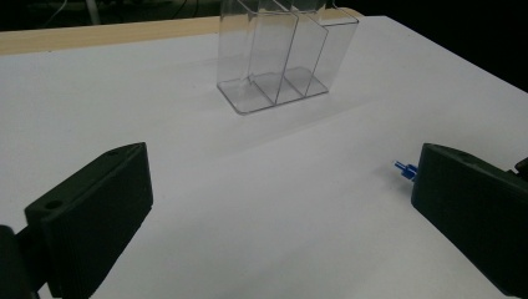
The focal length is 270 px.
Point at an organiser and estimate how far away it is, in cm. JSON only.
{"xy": [279, 56], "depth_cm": 24.4}
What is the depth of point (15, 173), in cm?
19.2
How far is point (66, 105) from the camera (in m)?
0.246
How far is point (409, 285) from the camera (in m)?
0.185
